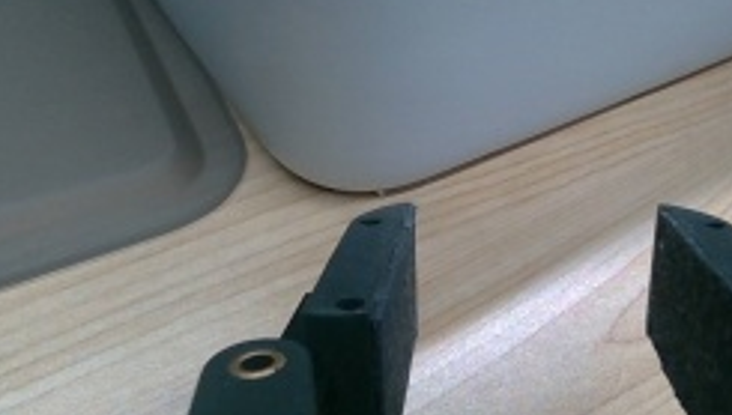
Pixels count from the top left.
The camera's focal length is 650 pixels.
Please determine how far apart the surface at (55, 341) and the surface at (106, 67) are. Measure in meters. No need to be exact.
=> That's roughly 0.09 m.
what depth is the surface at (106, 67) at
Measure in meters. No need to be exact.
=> The camera is 0.20 m from the surface at (106, 67).
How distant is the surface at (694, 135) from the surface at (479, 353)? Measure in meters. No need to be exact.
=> roughly 0.11 m
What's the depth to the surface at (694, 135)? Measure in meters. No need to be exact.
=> Roughly 0.20 m from the viewpoint.
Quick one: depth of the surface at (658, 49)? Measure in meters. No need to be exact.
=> Around 0.19 m.
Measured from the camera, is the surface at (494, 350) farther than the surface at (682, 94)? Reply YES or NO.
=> NO.
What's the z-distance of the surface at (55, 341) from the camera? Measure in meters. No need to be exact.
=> About 0.14 m.
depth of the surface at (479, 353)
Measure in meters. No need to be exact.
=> 0.14 m, roughly.
